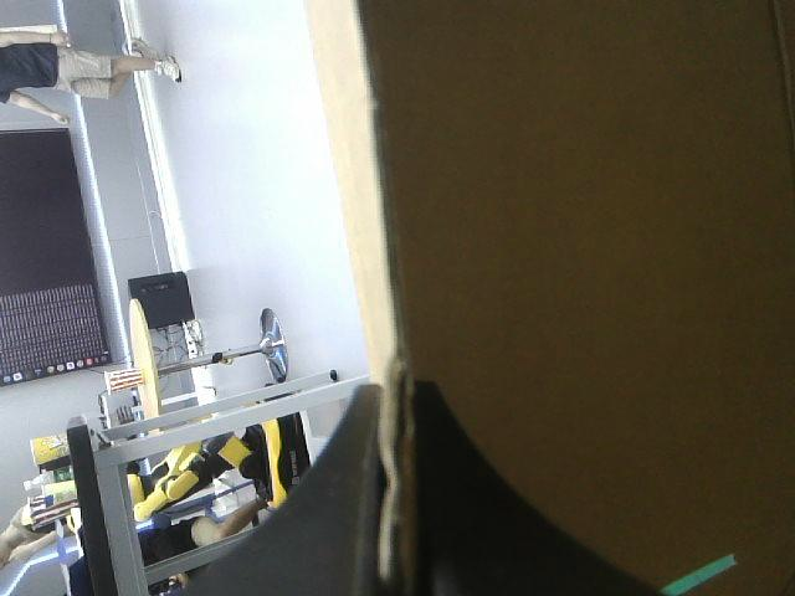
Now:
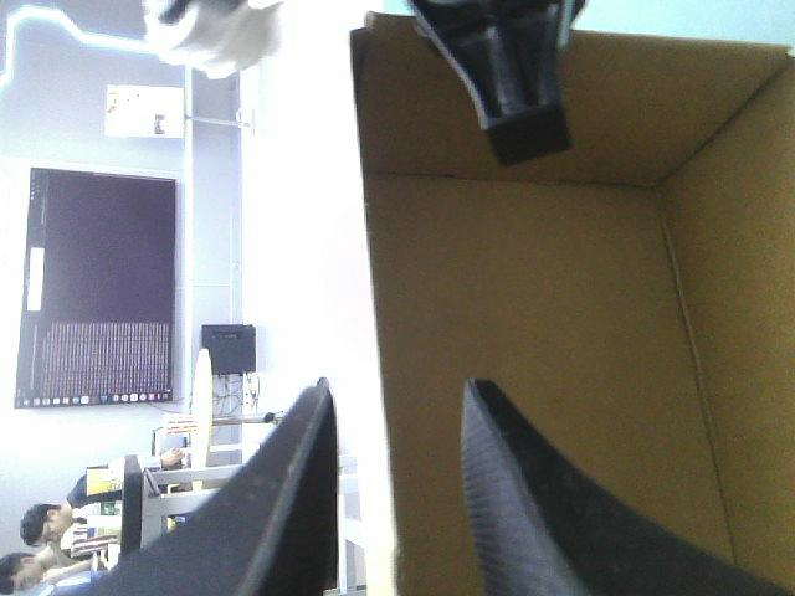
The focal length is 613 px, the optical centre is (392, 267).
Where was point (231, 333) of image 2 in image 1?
[161, 283]
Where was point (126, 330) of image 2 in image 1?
[46, 298]
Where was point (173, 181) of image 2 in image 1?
[65, 131]
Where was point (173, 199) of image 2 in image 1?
[69, 151]
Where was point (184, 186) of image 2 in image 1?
[77, 135]
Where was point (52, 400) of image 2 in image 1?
out of view
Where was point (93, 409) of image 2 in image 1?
[29, 384]
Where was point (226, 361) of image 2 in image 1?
[162, 313]
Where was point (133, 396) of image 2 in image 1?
[69, 365]
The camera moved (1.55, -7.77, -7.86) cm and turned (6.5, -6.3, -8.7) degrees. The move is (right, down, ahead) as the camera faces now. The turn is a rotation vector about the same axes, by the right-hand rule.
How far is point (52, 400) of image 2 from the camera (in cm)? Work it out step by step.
In image 1: out of view, so can't triangulate
Estimated depth ≈ 424.1 cm
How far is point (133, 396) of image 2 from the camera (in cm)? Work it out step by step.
In image 1: (69, 365)
Lens distortion: small
With the camera's turn undone = (69, 365) rotated by (-6.5, 6.3, 8.7) degrees = (130, 387)
Parallax in y = 387 - 396 = -9 px, too small to triangulate
Estimated depth ≈ 435.1 cm
